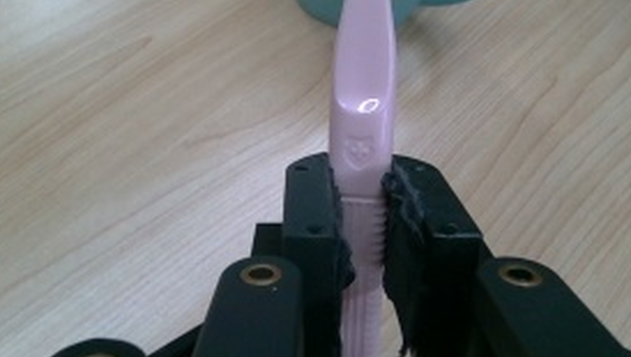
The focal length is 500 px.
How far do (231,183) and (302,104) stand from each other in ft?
0.181

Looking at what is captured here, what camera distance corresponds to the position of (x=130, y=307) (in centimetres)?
19.1

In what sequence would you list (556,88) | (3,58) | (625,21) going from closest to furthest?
(3,58)
(556,88)
(625,21)

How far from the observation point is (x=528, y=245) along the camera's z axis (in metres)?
0.239

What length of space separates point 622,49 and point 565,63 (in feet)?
0.158

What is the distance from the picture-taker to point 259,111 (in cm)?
24.0

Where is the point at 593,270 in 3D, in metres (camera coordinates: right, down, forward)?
(0.133, 0.044, 0.240)

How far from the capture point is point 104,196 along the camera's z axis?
0.208 meters

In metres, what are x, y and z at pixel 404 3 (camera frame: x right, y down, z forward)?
(0.044, -0.088, 0.254)

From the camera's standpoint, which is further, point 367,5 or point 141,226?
point 141,226

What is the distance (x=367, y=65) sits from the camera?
0.320ft

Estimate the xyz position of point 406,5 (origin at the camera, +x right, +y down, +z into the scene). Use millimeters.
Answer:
(46, -88, 256)

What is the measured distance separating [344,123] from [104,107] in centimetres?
16.3

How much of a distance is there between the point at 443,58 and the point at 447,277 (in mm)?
220

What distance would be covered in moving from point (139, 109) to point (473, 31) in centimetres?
19.0

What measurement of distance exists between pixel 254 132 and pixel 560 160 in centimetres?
16.1

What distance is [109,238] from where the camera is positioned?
0.201 meters

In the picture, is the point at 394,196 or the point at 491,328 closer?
the point at 491,328

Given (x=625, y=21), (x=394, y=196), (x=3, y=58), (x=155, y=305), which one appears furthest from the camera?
(x=625, y=21)

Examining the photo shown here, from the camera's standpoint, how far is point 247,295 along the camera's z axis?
0.069m

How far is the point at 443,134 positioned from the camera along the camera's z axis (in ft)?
0.839

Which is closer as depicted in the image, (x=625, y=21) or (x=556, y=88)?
(x=556, y=88)

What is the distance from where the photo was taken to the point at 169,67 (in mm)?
241
